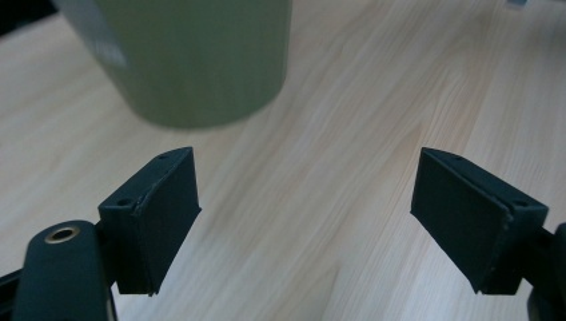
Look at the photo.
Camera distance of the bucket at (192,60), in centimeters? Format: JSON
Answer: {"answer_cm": 20.1}
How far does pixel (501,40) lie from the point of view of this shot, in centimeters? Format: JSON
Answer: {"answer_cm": 33.2}
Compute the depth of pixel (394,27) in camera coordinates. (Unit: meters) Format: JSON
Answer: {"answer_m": 0.354}
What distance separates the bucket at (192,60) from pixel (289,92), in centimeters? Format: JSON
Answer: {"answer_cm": 10.4}
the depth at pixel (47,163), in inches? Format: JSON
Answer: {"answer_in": 9.1}
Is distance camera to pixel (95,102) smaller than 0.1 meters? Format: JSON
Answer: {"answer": false}
